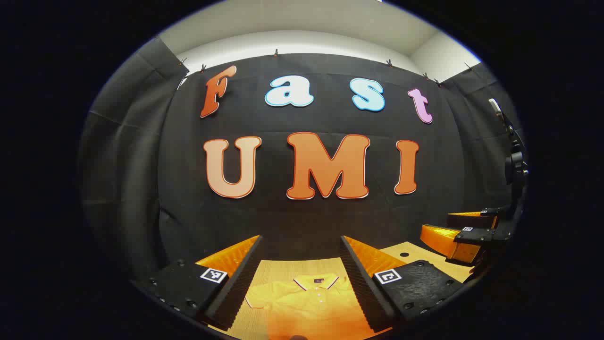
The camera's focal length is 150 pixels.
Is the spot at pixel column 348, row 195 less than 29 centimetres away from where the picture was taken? no
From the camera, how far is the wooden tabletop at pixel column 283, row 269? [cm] about 57.9 centimetres
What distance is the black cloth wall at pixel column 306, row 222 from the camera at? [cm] about 66.0 centimetres
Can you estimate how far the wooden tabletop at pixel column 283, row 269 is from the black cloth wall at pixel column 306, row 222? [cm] about 30.4 centimetres
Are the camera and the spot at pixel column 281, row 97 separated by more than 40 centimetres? yes
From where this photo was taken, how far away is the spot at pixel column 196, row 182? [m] about 0.639 metres
